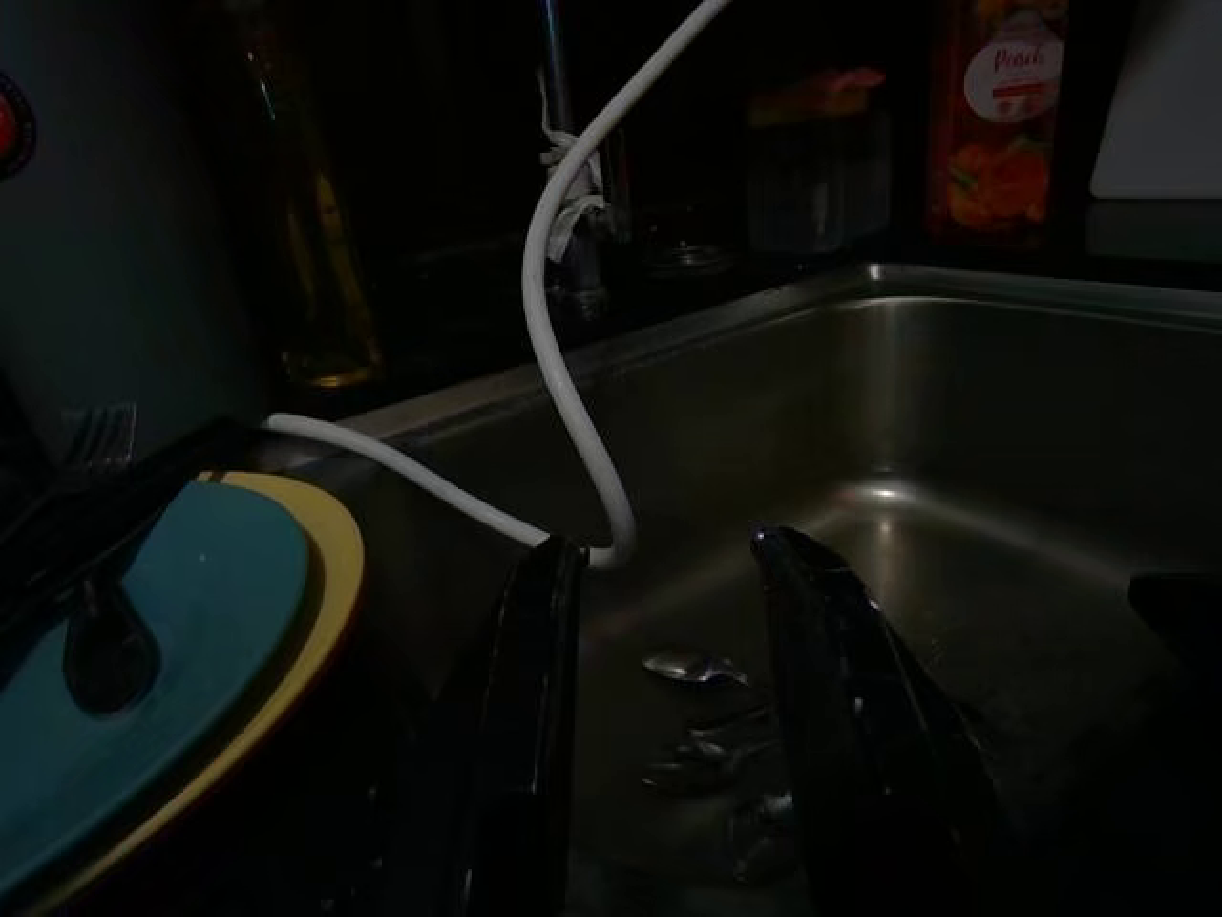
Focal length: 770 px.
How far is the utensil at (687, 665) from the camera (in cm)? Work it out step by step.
Actual size ≈ 6.8 cm
Opposite edges: (642, 663), (739, 668)
Size in the image = √((739 - 642)² + (668 - 663)²) = 97 px
Depth = focal length · actual size / size in the image = 770 · 6.8 / 97 = 54.0 cm
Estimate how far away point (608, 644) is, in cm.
56.1
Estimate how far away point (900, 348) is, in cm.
63.1
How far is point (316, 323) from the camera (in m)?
0.467
